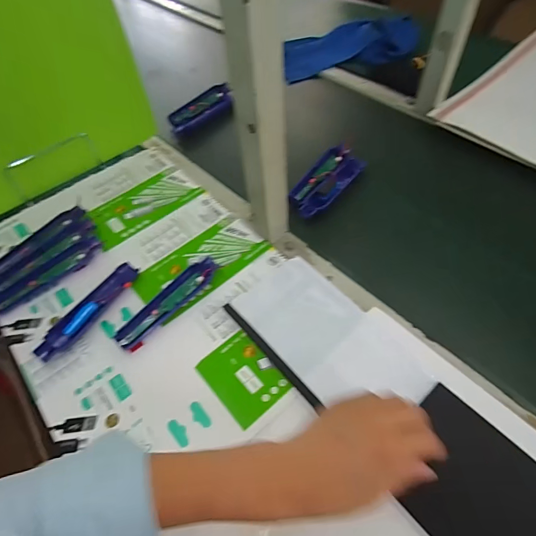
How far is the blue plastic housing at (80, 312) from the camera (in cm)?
49.7
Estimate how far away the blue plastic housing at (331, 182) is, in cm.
62.9
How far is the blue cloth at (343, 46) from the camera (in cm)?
88.6
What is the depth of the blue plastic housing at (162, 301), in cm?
50.1
